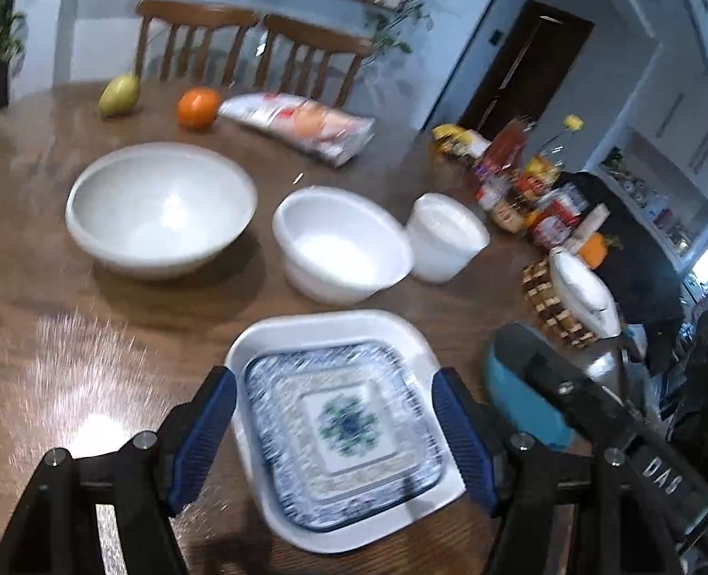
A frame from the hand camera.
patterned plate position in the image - [346, 427]
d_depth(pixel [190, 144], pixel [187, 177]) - 4.2 inches
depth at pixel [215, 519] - 5.4 inches
